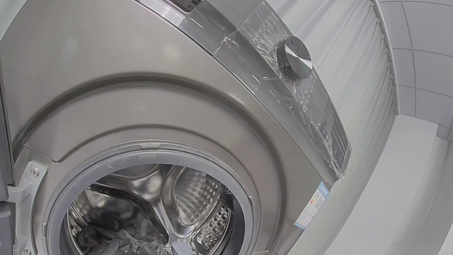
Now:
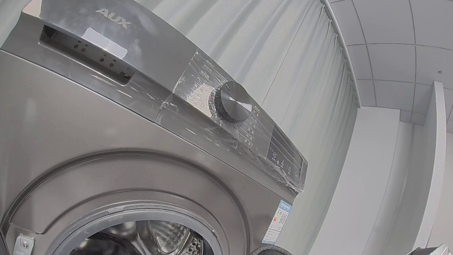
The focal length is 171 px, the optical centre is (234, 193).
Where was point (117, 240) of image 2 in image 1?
[138, 202]
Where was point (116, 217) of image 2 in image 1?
[148, 155]
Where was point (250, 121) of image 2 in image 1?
[307, 84]
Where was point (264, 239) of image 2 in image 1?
[297, 222]
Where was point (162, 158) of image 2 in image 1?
[212, 98]
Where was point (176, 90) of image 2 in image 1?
[241, 29]
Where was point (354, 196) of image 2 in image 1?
[379, 205]
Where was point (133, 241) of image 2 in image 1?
[155, 207]
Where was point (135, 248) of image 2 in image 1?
[155, 214]
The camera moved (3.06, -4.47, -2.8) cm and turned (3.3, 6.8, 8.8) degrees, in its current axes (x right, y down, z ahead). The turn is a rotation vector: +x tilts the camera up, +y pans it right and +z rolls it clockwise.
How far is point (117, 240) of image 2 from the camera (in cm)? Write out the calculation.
Same point in image 1: (138, 202)
Lens distortion: too large to triangulate
Depth ≈ 44.1 cm
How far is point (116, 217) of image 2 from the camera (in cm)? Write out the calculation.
Same point in image 1: (148, 155)
Lens distortion: too large to triangulate
Depth ≈ 18.3 cm
